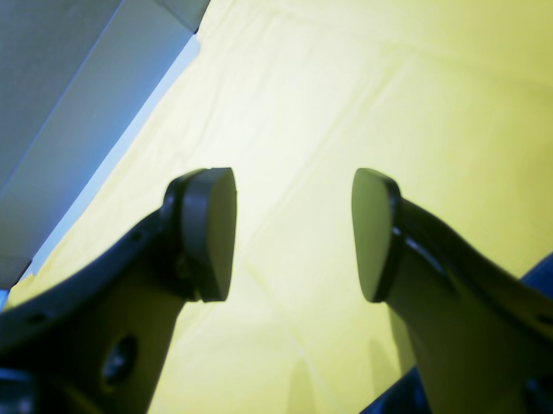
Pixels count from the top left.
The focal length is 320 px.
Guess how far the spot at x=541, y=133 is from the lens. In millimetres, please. 164 mm
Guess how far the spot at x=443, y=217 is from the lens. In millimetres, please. 184 mm
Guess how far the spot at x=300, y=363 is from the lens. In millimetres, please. 212 mm
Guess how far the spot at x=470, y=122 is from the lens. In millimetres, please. 191 mm
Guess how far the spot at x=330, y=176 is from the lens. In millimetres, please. 248 mm
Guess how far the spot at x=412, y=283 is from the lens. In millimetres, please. 78 mm
